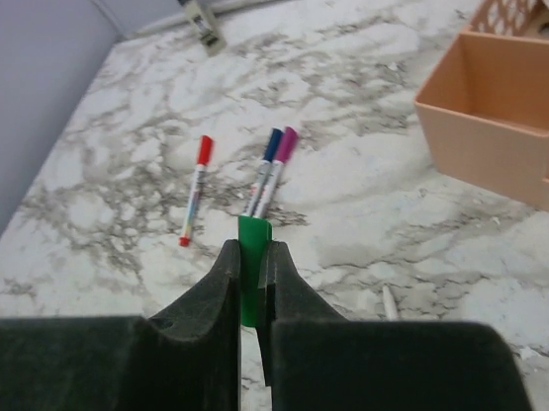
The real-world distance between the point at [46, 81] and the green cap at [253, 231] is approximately 724 millimetres.
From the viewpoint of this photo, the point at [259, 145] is 435 millimetres away.
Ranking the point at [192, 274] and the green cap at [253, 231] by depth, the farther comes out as the point at [192, 274].
